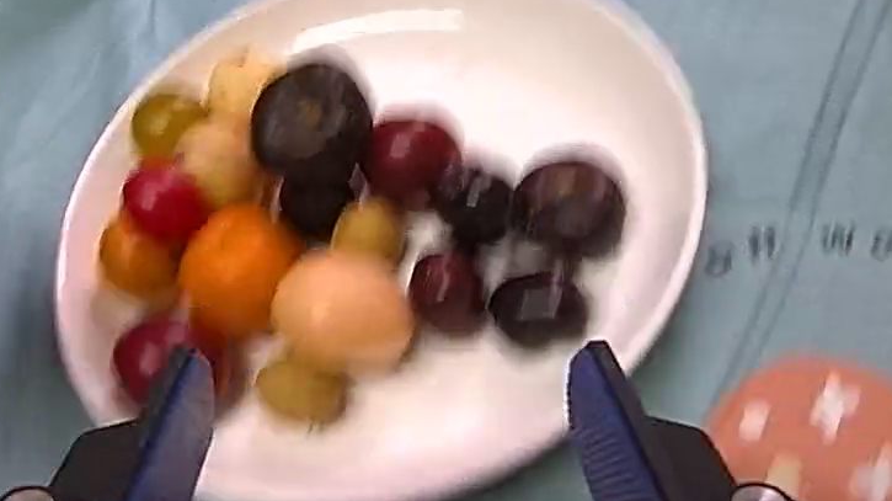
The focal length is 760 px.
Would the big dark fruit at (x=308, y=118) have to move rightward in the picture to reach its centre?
yes
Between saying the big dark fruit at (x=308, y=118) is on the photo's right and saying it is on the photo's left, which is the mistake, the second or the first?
the first
